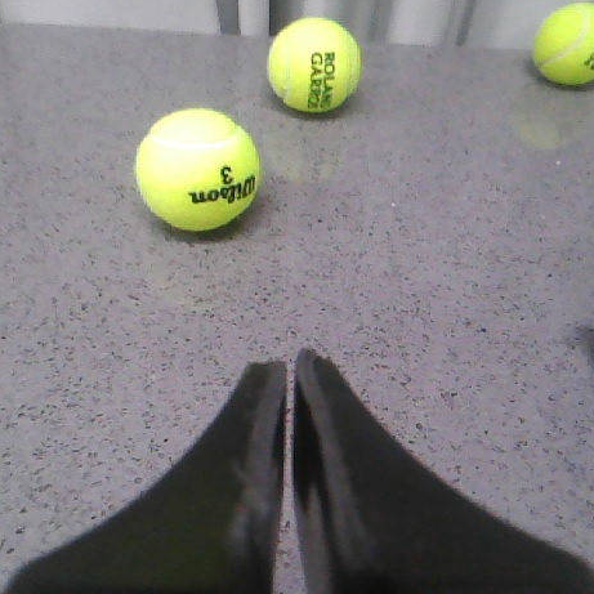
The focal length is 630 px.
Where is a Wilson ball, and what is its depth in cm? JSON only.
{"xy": [197, 159], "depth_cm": 32.9}
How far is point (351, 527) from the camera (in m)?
0.067
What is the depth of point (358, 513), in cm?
6.8
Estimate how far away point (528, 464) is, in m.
0.269
